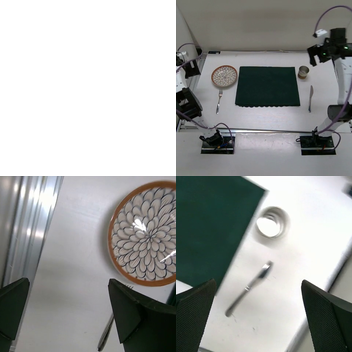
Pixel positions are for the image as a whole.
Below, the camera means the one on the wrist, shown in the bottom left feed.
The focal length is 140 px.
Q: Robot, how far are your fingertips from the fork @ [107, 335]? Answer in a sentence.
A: The gap is 27.5 centimetres.
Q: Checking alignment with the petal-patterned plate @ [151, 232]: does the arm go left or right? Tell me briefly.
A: The petal-patterned plate @ [151, 232]? right.
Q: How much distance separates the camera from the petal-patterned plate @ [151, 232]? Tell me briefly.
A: Depth: 30.7 centimetres.
